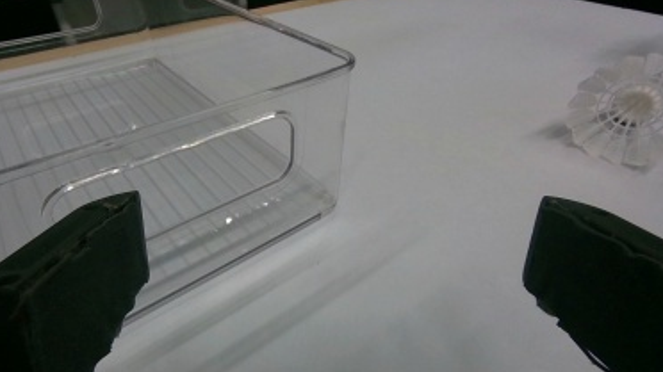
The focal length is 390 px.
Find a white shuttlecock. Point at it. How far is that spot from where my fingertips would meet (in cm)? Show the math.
Where the fingertips would meet: pixel (332, 220), depth: about 11.4 cm
White shuttlecock: pixel (622, 104), depth: about 22.6 cm
Forward = object depth - fingertip depth = 22.6 - 11.4 = 11.2 cm
Right of the fingertips: about 18.1 cm
Down from the fingertips: about -6.1 cm
Distance = sqrt(forward^2 + right^2 + down^2) = sqrt(11.2^2 + 18.1^2 + (-6.1)^2) = 22.1 cm
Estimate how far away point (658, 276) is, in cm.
6.1
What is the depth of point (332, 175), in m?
0.185
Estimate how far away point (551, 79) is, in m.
0.328
